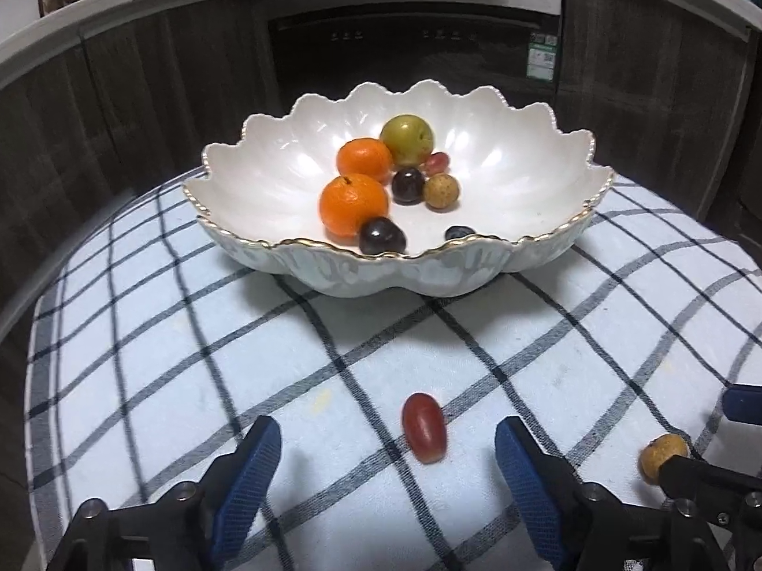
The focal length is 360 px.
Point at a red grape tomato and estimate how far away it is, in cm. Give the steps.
Location: (423, 435)
Edge pixels: (404, 434), (445, 421)
Apparent size = sqrt((445 - 404)**2 + (434 - 421)**2) = 43 px
True size ~ 1.7 cm
Distance = focal length * true size / apparent size = 360 * 1.7 / 43 = 14.2 cm
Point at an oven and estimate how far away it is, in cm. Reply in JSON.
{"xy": [420, 45], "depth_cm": 47.4}
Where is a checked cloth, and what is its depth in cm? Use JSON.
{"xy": [171, 351], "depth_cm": 18.1}
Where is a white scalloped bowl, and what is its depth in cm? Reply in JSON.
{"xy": [287, 212], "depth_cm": 25.3}
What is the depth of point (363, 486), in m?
0.13
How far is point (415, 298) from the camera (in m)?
0.20
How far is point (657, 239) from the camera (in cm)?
22.3
